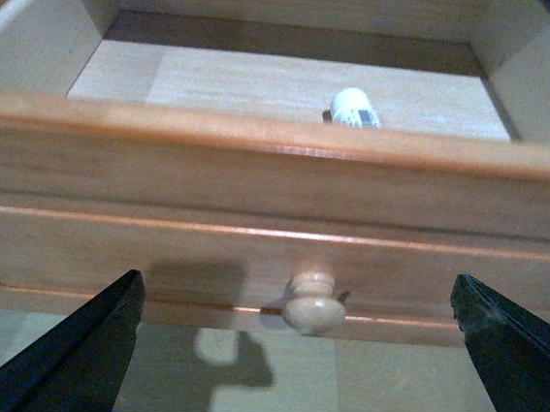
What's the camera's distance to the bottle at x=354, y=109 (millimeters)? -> The camera is separated from the bottle at x=354, y=109 by 261 millimeters.
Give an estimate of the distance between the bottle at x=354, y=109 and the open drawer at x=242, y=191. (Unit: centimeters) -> The estimated distance from the open drawer at x=242, y=191 to the bottle at x=354, y=109 is 16.7 centimeters.
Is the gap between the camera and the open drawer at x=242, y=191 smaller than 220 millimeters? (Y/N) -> Y.
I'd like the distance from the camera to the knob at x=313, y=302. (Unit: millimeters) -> The knob at x=313, y=302 sits 147 millimeters from the camera.
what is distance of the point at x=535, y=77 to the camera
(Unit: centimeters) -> The range from the camera to the point at x=535, y=77 is 27.8 centimeters.
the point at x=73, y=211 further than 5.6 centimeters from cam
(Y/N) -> Y.
